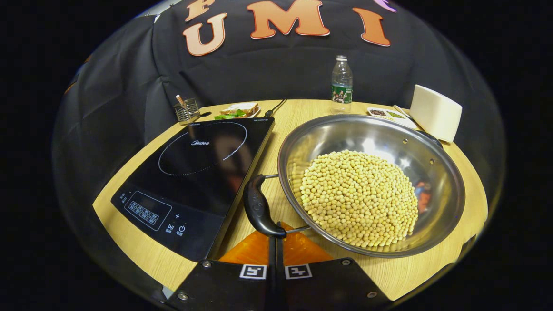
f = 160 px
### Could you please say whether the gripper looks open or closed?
Closed or nearly closed.

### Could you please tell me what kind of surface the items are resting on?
They are resting on a light wooden-looking tabletop.

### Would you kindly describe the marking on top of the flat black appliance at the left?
It has a thin, light-coloured circle outlined on its glossy top.

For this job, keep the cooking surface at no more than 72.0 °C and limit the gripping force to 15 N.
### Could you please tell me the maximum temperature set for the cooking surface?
The maximum cooking surface temperature is 72.0 °C.

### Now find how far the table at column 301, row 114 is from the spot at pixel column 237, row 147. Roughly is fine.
303 millimetres

